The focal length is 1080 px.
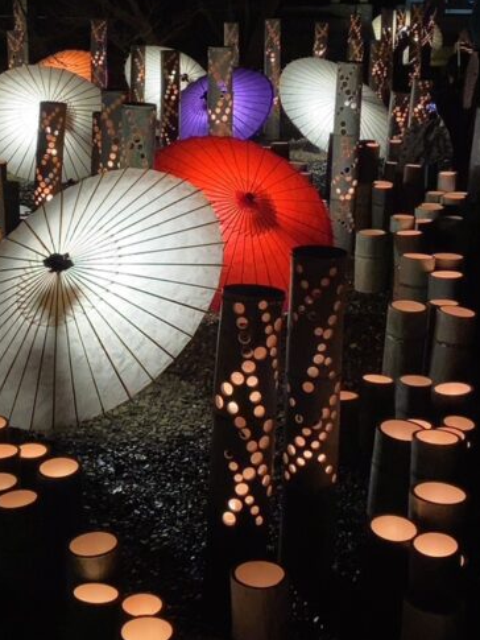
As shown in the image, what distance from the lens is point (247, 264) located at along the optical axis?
4117 mm

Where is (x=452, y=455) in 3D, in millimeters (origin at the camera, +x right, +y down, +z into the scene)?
(540, 344, 2820)

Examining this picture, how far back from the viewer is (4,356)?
3277 millimetres

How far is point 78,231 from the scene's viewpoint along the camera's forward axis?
3354 mm

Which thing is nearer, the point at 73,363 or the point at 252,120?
the point at 73,363

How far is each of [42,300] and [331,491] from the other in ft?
3.53

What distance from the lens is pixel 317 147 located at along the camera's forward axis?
28.7 ft

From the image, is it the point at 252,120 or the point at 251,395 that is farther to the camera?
the point at 252,120

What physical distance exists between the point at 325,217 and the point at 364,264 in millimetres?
1049

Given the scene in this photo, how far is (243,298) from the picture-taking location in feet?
8.48

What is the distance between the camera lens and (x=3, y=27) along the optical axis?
44.9 feet

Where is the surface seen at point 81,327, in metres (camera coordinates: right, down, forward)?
(-0.48, 0.02, 3.24)

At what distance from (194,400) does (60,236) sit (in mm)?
923

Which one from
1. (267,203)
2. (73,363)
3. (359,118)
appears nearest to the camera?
(73,363)

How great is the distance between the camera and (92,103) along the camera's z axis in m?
6.74

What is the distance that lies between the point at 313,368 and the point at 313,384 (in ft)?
0.13

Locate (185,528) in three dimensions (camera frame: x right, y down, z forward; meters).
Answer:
(-0.16, 0.59, 3.09)

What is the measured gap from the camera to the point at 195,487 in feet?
10.9

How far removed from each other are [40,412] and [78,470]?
1.55 ft

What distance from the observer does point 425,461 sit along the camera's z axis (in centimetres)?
284

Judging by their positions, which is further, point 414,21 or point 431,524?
point 414,21

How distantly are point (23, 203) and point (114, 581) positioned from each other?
4789mm

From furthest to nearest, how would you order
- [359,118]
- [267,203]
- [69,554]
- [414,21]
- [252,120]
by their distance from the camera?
1. [414,21]
2. [252,120]
3. [359,118]
4. [267,203]
5. [69,554]
